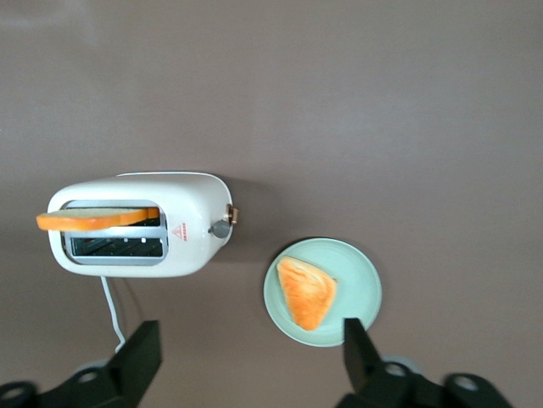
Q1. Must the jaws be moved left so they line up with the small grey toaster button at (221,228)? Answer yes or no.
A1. yes

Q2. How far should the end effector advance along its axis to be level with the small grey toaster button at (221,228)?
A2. 0.282 metres in the pointing direction.

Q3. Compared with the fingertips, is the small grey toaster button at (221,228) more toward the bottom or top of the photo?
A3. The small grey toaster button at (221,228) is closer to the top edge than the fingertips.

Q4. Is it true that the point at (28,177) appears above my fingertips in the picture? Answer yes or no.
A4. Yes.

